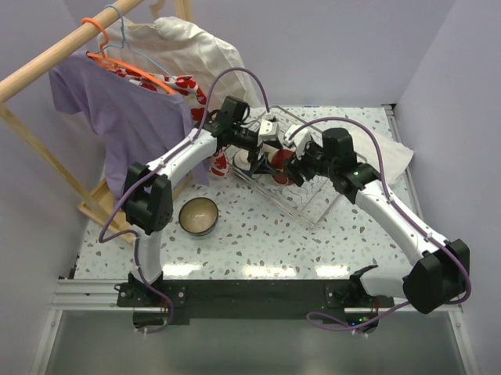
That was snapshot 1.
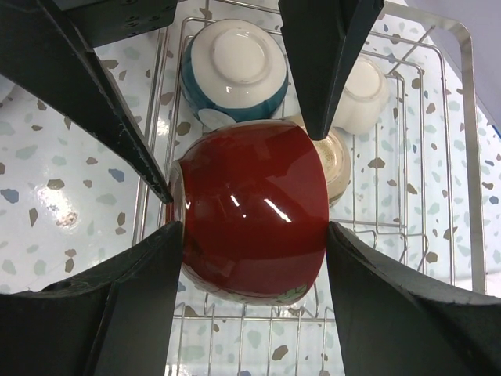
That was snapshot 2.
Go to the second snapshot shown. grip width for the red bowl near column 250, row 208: 0.068 m.
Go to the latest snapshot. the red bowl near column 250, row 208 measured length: 0.097 m.
